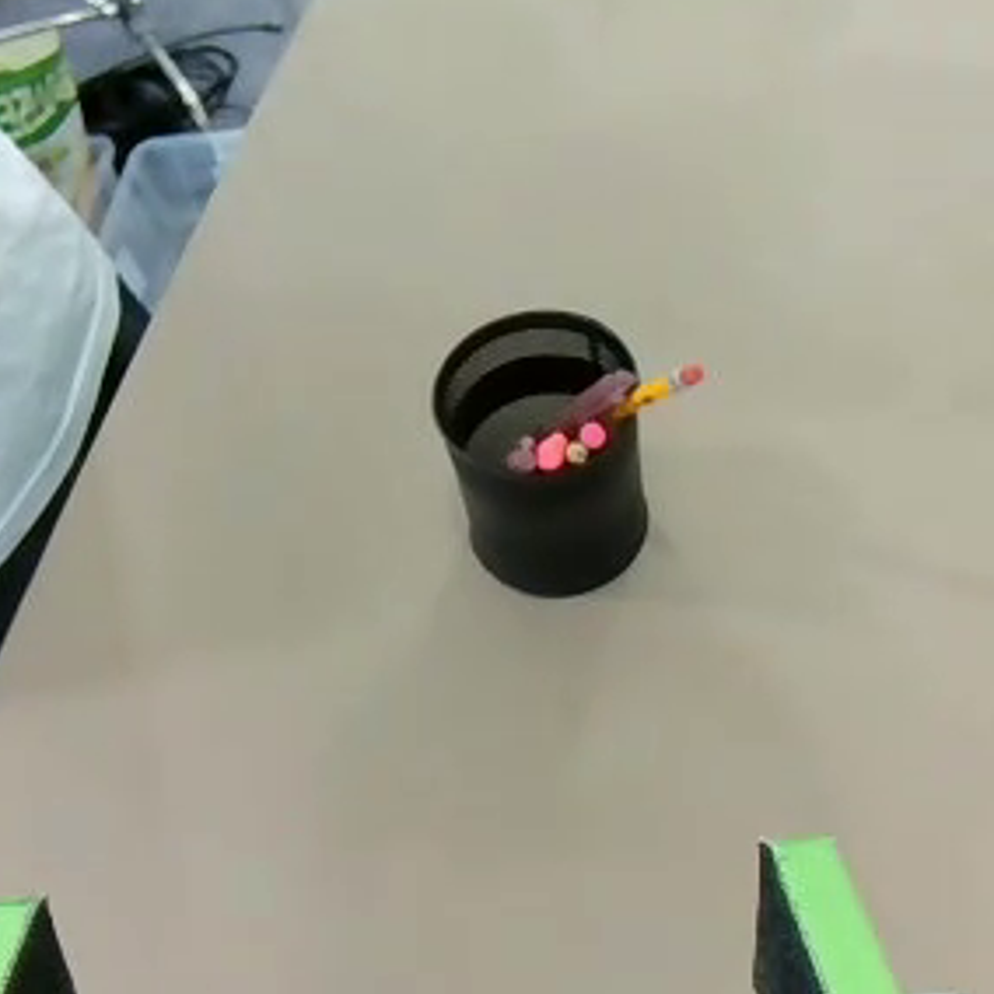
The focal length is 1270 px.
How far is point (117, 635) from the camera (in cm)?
60.0
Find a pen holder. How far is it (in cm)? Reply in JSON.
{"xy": [554, 533], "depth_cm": 51.6}
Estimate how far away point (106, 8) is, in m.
2.24
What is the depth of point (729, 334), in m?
0.62
